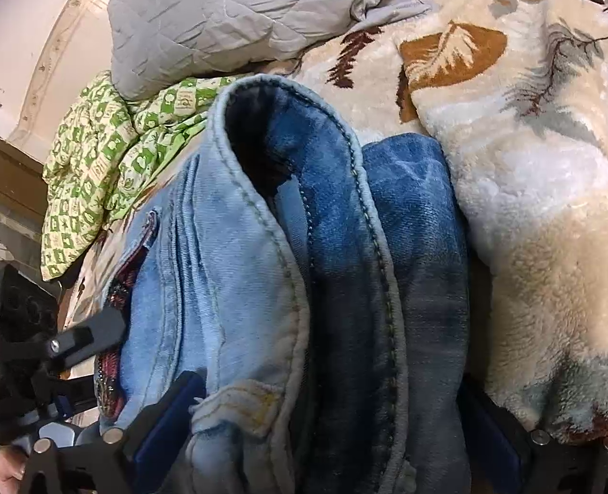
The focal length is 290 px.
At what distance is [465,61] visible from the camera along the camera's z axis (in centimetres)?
16.9

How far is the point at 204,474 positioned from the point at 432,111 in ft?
0.61

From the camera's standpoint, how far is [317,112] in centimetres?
10.9

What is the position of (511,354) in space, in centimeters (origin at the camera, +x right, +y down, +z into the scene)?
(5.8, 2.8, 6.3)

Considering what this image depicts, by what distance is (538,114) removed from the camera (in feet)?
0.25

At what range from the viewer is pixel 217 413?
66 mm

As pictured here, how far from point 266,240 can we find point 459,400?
0.08m

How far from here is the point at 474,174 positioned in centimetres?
8.2

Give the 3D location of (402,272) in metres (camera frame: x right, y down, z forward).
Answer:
(0.031, 0.008, 0.088)

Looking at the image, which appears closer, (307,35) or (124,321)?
(124,321)

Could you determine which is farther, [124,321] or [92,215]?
[92,215]

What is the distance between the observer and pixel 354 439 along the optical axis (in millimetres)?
68

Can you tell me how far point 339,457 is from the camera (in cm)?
6.7

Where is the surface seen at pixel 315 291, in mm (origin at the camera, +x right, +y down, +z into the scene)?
(4, 15, 96)

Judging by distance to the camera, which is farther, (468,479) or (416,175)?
(416,175)

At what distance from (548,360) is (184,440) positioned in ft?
0.36

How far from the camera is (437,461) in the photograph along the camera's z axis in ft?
0.19

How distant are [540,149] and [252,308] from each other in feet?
0.32

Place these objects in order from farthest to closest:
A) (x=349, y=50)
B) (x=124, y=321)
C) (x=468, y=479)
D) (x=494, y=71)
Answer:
(x=349, y=50)
(x=494, y=71)
(x=124, y=321)
(x=468, y=479)

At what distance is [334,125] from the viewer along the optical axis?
10.7 cm

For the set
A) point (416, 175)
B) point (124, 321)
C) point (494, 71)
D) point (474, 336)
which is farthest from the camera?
point (494, 71)

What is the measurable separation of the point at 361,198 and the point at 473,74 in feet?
0.54

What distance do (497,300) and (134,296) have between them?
161 millimetres
